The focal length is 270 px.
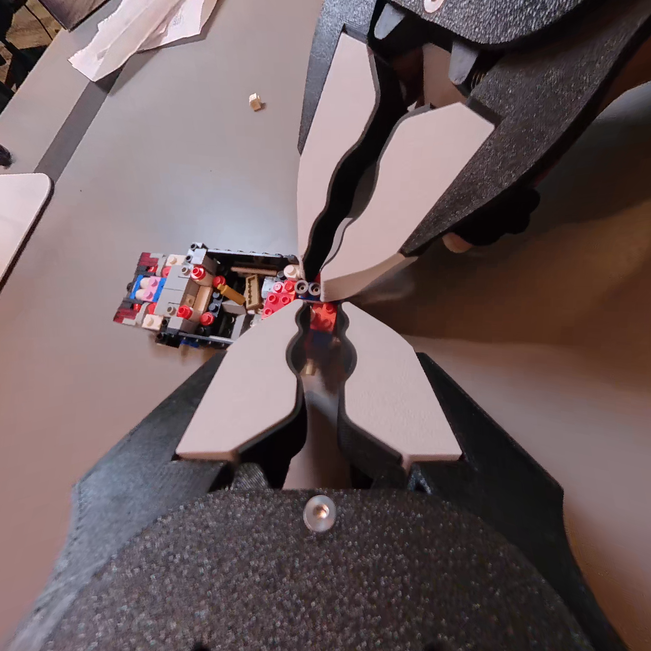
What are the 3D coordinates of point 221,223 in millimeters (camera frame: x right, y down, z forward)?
(-77, -76, 202)

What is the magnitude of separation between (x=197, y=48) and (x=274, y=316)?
1.133ft

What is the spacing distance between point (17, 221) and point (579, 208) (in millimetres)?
448

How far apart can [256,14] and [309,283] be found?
31.8cm

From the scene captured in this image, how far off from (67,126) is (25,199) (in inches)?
3.96

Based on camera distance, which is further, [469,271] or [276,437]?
[469,271]

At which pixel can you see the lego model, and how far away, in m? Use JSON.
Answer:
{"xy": [197, 296], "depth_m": 0.166}

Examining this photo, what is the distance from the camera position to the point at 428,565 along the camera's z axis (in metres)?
0.043

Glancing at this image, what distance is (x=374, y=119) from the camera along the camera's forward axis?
93 mm

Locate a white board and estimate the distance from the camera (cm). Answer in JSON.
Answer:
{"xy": [21, 211], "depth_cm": 26.8}

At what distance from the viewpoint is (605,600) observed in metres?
0.099

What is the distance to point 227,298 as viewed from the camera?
164mm

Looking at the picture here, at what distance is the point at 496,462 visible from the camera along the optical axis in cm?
6.2

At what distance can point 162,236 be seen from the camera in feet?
0.701

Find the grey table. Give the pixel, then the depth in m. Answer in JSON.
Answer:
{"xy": [176, 158], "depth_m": 0.238}

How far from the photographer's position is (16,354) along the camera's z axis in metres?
0.216

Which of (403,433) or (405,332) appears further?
(405,332)

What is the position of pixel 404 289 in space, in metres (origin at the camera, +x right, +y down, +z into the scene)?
(0.044, -0.020, 0.152)

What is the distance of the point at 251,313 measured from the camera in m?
0.160

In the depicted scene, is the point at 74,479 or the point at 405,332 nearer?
the point at 405,332
